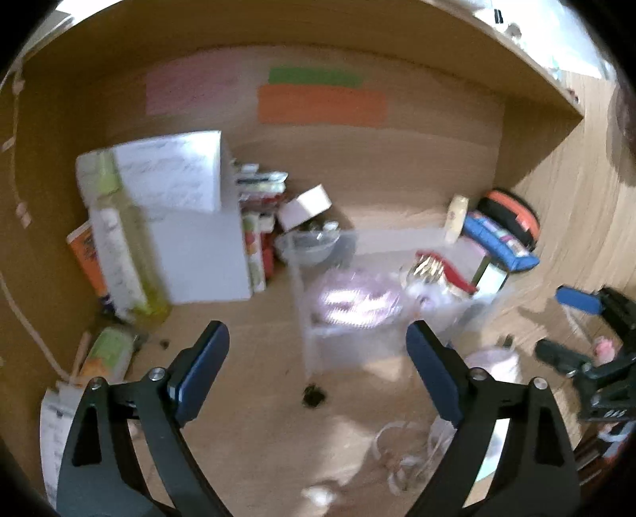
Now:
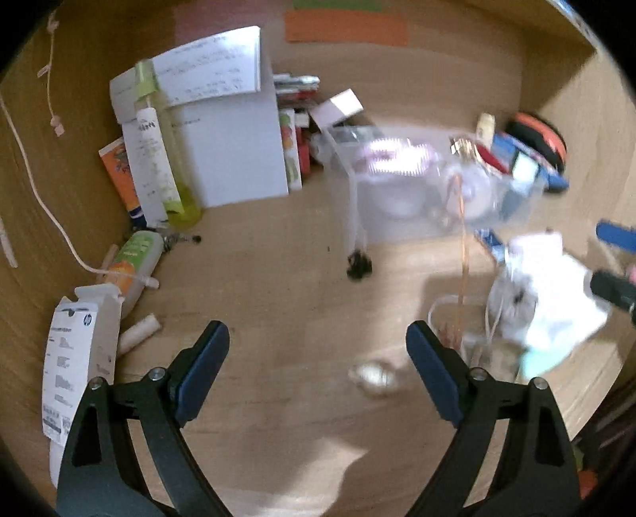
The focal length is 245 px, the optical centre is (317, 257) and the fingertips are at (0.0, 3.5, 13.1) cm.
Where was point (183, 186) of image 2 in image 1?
[148, 288]
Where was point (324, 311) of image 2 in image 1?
[280, 436]
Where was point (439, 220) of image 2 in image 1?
[397, 341]
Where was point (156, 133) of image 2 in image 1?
[119, 235]
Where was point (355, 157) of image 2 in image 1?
[312, 305]
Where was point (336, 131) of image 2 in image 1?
[300, 236]
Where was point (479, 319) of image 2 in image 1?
[421, 442]
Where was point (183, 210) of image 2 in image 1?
[150, 310]
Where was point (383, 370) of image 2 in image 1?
[330, 490]
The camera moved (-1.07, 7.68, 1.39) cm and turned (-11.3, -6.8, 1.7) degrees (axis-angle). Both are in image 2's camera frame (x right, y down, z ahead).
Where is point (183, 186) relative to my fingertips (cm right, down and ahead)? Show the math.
In image 1: (148, 288)
Lens distortion: too large to triangulate
Depth ≈ 25.4 cm
Right of the camera ≈ -16.2 cm
Down from the camera ≈ -8.5 cm
From the fingertips = (right, down, depth) − fingertips = (-16.2, -8.5, 25.4) − (0.0, 3.5, 13.1) = (-16.2, -12.0, 12.3) cm
Between the fingers? no
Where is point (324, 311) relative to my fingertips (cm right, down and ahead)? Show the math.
In image 1: (280, 436)
Lens distortion: too large to triangulate
Depth ≈ 18.0 cm
Right of the camera = (x − centre x) × depth ÷ focal length = (324 − 317) × 18.0 ÷ 245 = 0.5 cm
Down from the camera = (y − centre y) × depth ÷ focal length = (311 − 257) × 18.0 ÷ 245 = 4.0 cm
From the fingertips = (right, down, depth) − fingertips = (0.5, 4.0, 18.0) − (0.0, 3.5, 13.1) = (0.5, 0.5, 4.9) cm
Between the fingers? no
